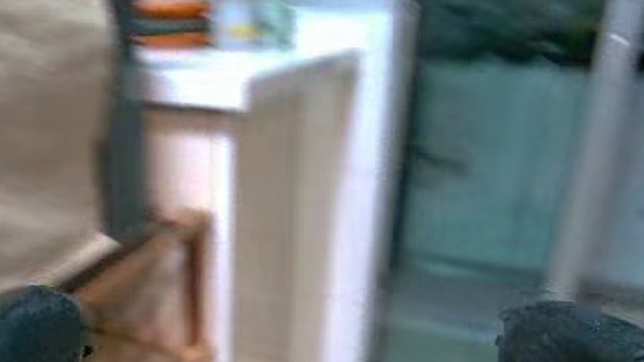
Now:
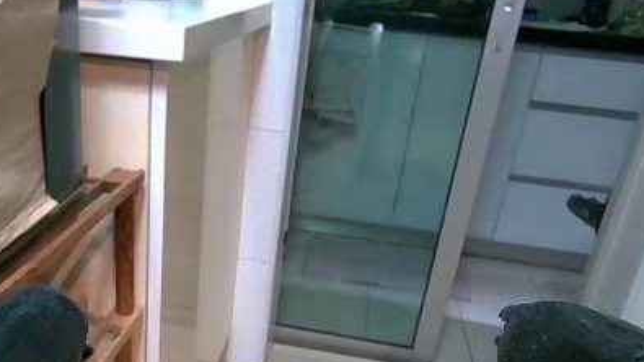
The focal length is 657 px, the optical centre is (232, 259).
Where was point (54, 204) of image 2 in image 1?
[110, 242]
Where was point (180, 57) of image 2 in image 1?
[240, 105]
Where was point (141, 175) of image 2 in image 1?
[207, 215]
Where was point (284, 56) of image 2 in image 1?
[375, 97]
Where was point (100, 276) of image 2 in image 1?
[172, 311]
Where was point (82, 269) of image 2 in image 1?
[157, 306]
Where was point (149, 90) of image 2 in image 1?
[217, 135]
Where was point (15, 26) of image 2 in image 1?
[65, 86]
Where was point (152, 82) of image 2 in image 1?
[220, 128]
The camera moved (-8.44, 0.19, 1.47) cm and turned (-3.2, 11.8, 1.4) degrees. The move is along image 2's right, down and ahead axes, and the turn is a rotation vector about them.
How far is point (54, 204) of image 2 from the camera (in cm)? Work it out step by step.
Same point in image 1: (110, 242)
Lens distortion: small
With the camera's turn undone = (110, 242) rotated by (3.2, -11.8, -1.4) degrees = (-39, 208)
Shift in x = -39 - 54 = -93 px
Pixels from centre = -39 - 232 = -271 px
Depth = (focal length · move right - pixels from centre · move ahead) / shift = (657 · (-8.44) - (-271) · 1.47) / (-93) = (-5545.08 - (-398.37)) / (-93) = -5146.71 / (-93) = 55.3 cm
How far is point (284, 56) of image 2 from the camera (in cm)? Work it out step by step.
Same point in image 1: (375, 97)
Lens distortion: small
With the camera's turn undone = (375, 97) rotated by (3.2, -11.8, -1.4) degrees = (234, 60)
Shift in x = 234 - 284 = -50 px
Pixels from centre = 234 - 232 = 2 px
Depth = (focal length · move right - pixels from centre · move ahead) / shift = (657 · (-8.44) - 2 · 1.47) / (-50) = (-5545.08 - 2.94) / (-50) = -5548.02 / (-50) = 111.0 cm
